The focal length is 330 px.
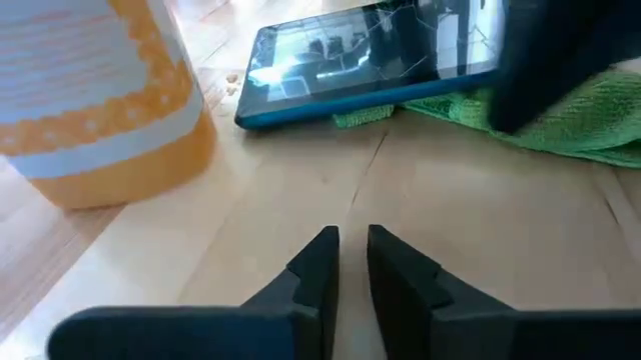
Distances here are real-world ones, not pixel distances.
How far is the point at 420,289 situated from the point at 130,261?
0.112 metres

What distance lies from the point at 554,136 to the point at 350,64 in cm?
10.2

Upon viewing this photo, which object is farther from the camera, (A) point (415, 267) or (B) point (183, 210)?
(B) point (183, 210)

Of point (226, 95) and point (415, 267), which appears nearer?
point (415, 267)

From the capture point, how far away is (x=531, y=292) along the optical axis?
103 millimetres

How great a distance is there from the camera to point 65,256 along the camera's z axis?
0.131 metres

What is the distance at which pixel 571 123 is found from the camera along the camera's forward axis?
131mm

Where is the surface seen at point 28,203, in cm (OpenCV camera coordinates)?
(-14.3, 1.0, 15.5)

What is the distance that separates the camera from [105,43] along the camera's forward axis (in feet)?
0.341

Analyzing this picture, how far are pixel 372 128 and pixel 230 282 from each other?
0.103 metres

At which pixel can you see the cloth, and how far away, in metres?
[571,125], 0.131 metres

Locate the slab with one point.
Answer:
[371, 60]

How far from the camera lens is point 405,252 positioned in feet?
0.273

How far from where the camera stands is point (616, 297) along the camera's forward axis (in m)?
0.100

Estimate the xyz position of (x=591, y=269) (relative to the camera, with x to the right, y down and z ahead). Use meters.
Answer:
(0.089, 0.028, 0.106)

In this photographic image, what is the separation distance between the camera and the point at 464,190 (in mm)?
134

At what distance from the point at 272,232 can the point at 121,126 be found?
7.1 centimetres

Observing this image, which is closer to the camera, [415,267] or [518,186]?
[415,267]

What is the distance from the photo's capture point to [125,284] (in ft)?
0.387
